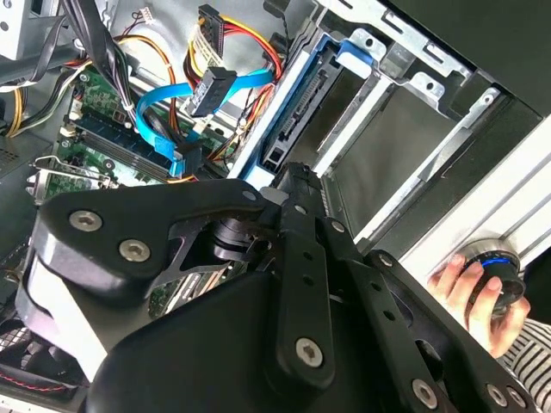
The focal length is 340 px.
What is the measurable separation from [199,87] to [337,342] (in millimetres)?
111

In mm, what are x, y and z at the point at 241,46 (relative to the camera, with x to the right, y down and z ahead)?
(-28, -139, 297)

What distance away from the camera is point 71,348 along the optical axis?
65mm

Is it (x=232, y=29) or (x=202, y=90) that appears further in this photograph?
(x=232, y=29)

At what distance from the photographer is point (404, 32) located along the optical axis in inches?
5.43

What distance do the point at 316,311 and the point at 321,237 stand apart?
50 millimetres

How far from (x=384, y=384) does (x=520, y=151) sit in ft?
1.200

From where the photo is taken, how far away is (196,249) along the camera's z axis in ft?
0.353

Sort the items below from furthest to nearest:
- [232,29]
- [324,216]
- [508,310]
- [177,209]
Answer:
[508,310] > [232,29] > [324,216] > [177,209]

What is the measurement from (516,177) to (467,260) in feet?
0.345

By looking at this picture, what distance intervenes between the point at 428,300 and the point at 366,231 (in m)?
0.087

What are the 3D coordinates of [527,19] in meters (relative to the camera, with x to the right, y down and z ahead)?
(0.098, -0.072, 0.131)

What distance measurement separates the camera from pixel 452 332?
9.5 centimetres

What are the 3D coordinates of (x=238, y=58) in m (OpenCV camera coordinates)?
(-0.032, -0.130, 0.302)

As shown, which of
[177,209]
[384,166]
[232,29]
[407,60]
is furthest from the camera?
[384,166]

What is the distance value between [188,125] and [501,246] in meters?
0.368

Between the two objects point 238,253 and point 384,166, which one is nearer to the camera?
point 238,253

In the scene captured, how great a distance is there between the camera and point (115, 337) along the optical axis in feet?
0.204

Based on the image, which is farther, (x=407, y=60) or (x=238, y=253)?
(x=407, y=60)

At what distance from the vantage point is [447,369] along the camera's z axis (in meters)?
0.091

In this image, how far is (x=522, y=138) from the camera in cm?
15.4

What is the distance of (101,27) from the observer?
0.186 metres

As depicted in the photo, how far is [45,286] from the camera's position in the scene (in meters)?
0.067
